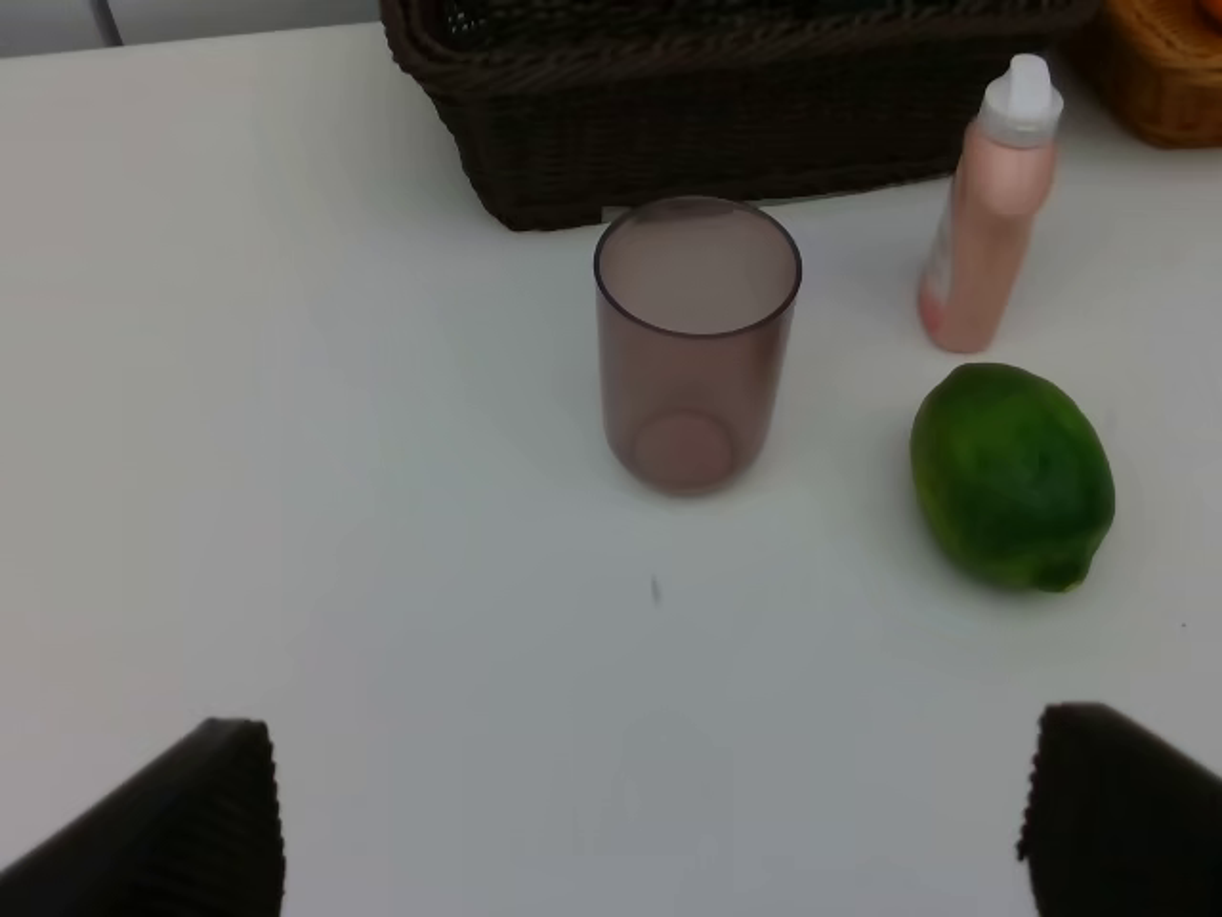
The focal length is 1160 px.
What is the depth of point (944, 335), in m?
0.508
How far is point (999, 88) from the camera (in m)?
0.434
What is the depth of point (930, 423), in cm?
43.2
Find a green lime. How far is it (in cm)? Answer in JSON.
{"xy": [1012, 480], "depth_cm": 40.3}
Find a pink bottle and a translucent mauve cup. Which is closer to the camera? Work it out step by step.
Pink bottle: at (991, 209), depth ≈ 44.8 cm
Translucent mauve cup: at (697, 344), depth ≈ 39.1 cm
Comparison: 39.1 < 44.8
Closer: translucent mauve cup
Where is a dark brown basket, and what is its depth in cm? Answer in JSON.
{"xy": [764, 134], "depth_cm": 52.8}
